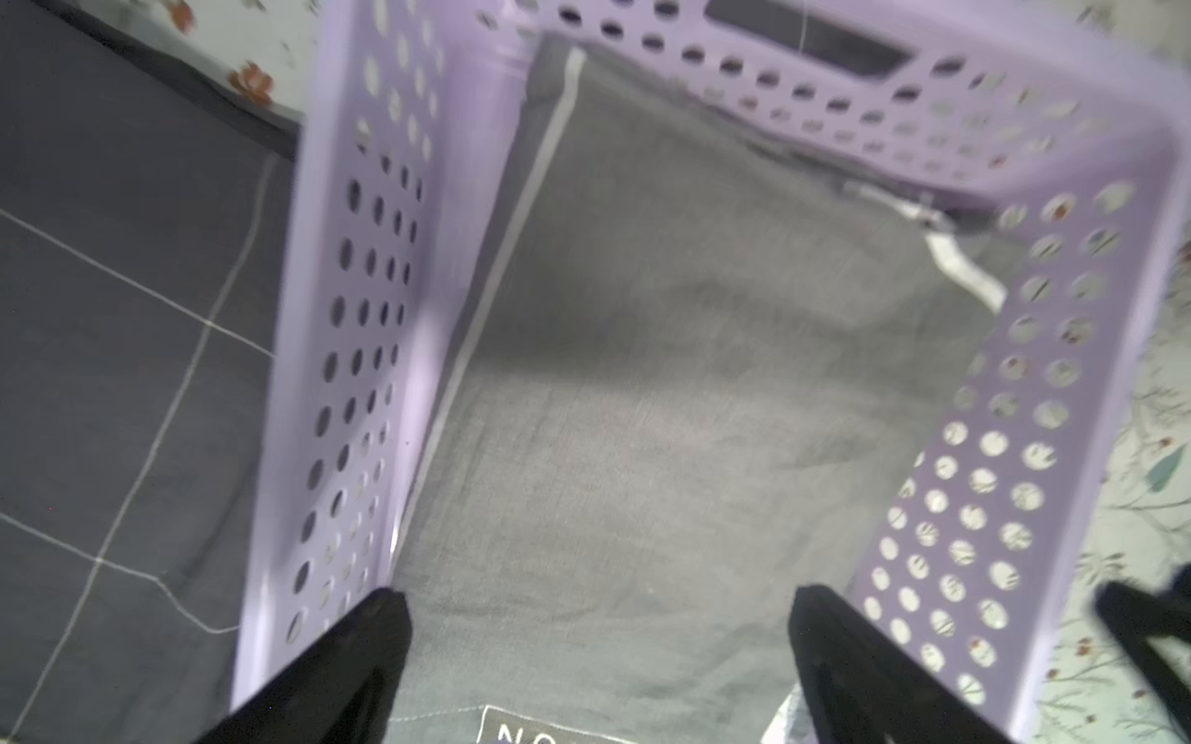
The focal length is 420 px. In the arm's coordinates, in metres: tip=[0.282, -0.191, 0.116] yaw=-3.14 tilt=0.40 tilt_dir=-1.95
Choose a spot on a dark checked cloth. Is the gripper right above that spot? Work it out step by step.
Dark checked cloth: pixel (129, 323)
Where the gripper would land: (566, 493)
Gap right in the image ≈ -0.165 m
Gap up in the image ≈ 0.061 m
Image right, in the arm's axes = (cos(yaw), sin(yaw)) = (cos(-3.14), sin(-3.14)) = (-1.000, -0.002)
Image up, in the arm's axes = (-sin(yaw), cos(yaw)) = (0.002, -1.000)
Move = gap right × image right + gap up × image up = -0.165 × (-1.000, -0.002) + 0.061 × (0.002, -1.000) = (0.165, -0.061) m
Target = tip + move = (0.282, -0.191) + (0.165, -0.061) = (0.447, -0.252) m
Distance to move = √(0.165² + (-0.061)²) = 0.176 m
Lined up (within 0.02 m)? 0.176 ≥ 0.02, so no
